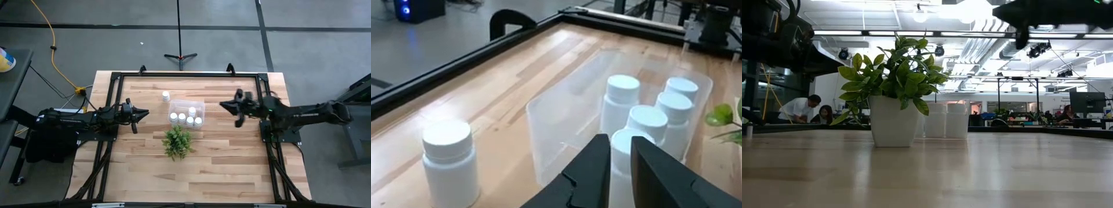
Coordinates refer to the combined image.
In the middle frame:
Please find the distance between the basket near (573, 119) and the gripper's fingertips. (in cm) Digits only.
29.6
